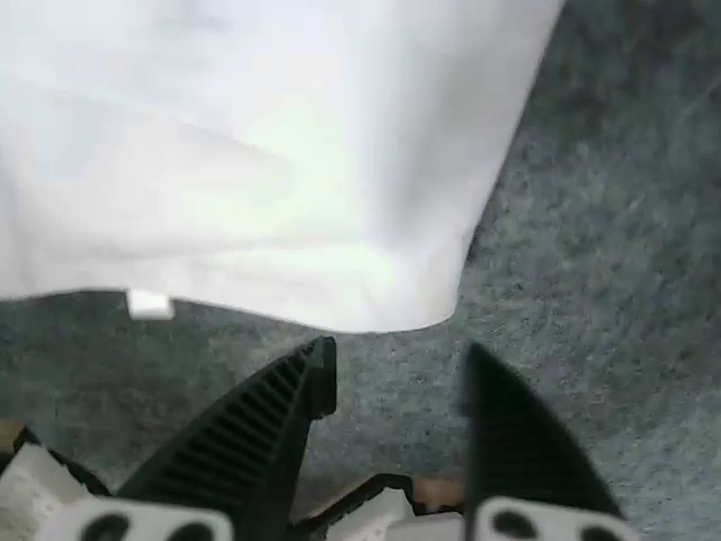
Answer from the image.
Prompt: In this picture, how far from the camera is the spot at (500,117), in cm? Just the number.
Response: 16.5

Prompt: closest to cam between the spot at (130,488) and the spot at (300,72)?
Response: spot at (130,488)

Prompt: Which one is less deep in the scene, the spot at (169,525) or the spot at (15,76)?
Response: spot at (169,525)

Prompt: Where along the depth axis is the spot at (214,71), counting from the camera, in cm? Just the number.
Response: 15.6

